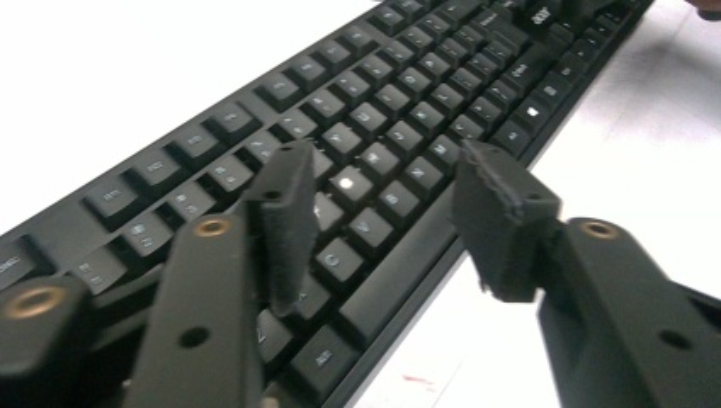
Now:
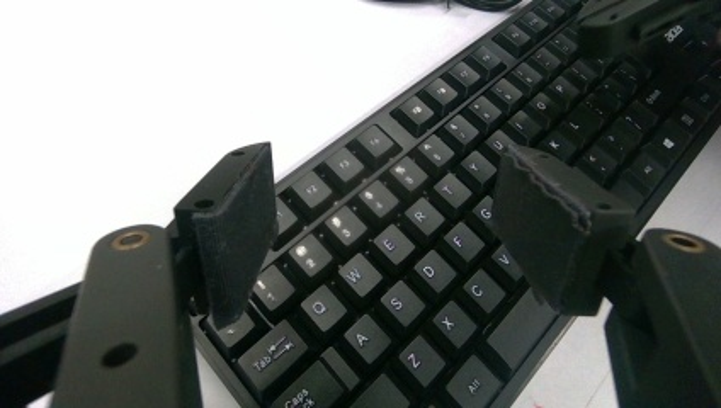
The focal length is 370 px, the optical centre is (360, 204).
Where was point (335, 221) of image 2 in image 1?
[181, 197]
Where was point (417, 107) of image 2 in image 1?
[280, 83]
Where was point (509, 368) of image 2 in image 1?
[363, 335]
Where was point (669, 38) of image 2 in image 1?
[536, 21]
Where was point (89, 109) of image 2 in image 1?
out of view
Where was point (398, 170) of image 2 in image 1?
[255, 144]
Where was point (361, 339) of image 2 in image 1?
hidden
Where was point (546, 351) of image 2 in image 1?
[408, 316]
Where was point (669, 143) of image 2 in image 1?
[534, 111]
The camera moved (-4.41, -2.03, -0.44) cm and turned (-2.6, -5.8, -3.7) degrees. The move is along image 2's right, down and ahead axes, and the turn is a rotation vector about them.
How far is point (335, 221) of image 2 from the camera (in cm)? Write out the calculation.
Same point in image 1: (181, 197)
Lens distortion: small
With the camera's turn undone = (181, 197) rotated by (2.6, 5.8, 3.7) degrees = (226, 171)
Shift in x = 226 − 335 = -109 px
Pixels from centre = 226 − 360 = -134 px
Depth = (focal length × move right − pixels from centre × move ahead) ÷ shift = (370 × (-4.41) − (-134) × (-0.44)) ÷ (-109) = (-1631.7 − 58.96) ÷ (-109) = -1690.66 ÷ (-109) = 15.5 cm
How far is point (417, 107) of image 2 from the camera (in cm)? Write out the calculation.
Same point in image 1: (280, 83)
Lens distortion: small
With the camera's turn undone = (280, 83) rotated by (2.6, 5.8, 3.7) degrees = (326, 62)
Shift in x = 326 − 417 = -91 px
Pixels from centre = 326 − 360 = -34 px
Depth = (focal length × move right − pixels from centre × move ahead) ÷ shift = (370 × (-4.41) − (-34) × (-0.44)) ÷ (-91) = (-1631.7 − 14.96) ÷ (-91) = -1646.66 ÷ (-91) = 18.1 cm
